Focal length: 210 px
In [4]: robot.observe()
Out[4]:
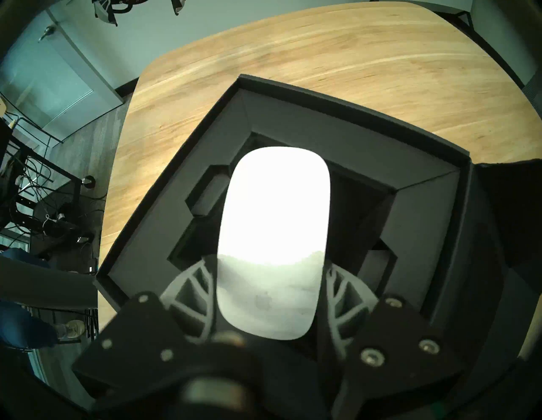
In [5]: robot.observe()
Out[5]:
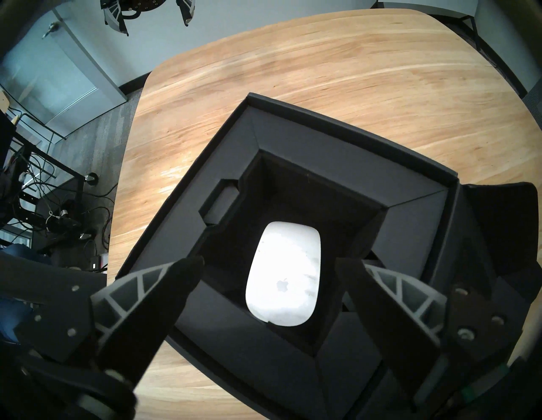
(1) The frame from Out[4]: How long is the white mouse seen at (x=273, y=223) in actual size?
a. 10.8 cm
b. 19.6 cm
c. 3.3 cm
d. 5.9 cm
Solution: a. 10.8 cm
